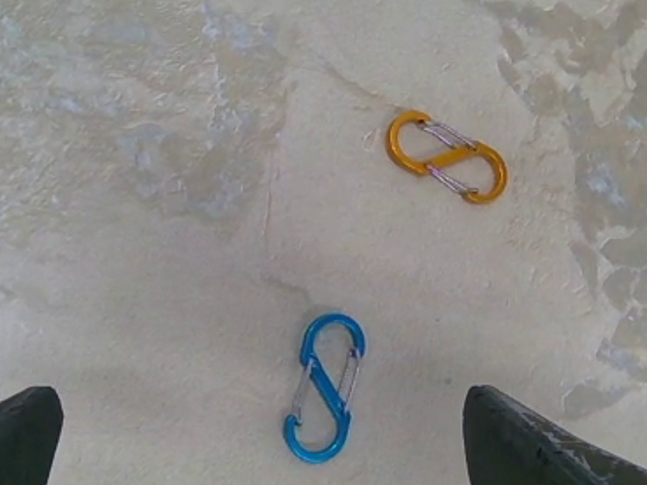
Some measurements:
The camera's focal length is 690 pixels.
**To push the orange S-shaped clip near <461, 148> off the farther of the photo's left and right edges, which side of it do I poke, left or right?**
right

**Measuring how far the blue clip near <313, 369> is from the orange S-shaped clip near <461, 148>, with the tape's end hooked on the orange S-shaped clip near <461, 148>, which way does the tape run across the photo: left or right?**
left

